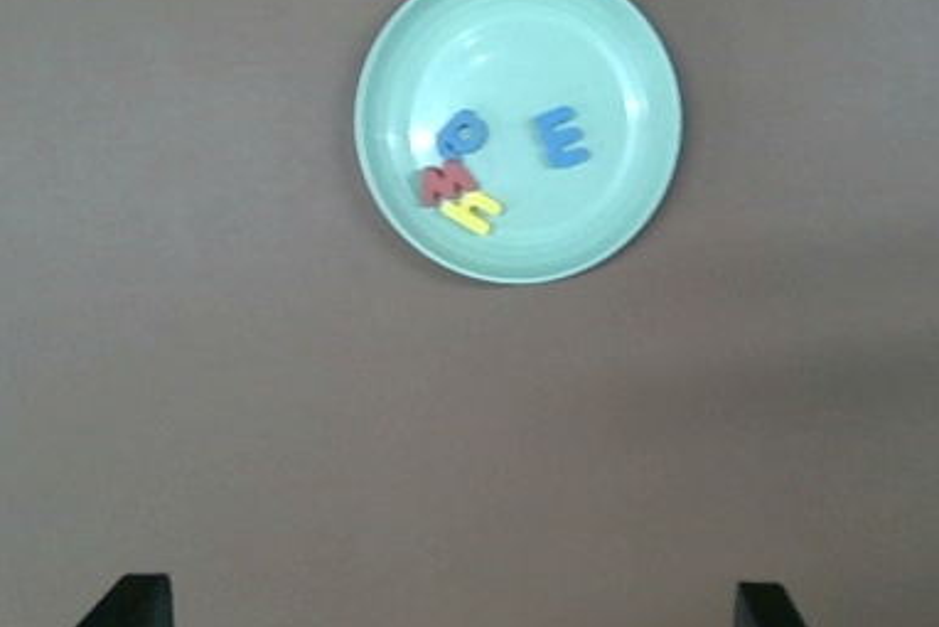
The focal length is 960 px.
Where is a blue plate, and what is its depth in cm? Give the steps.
Position in the image: (517, 72)
Endpoints: (357, 120), (679, 120)
Apparent size = 679 - 357 = 322 px
Actual size: about 19.9 cm
Distance = focal length * actual size / apparent size = 960 * 19.9 / 322 = 59.3 cm
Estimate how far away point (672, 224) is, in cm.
61.9
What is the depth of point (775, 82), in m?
0.615
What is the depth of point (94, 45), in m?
0.603
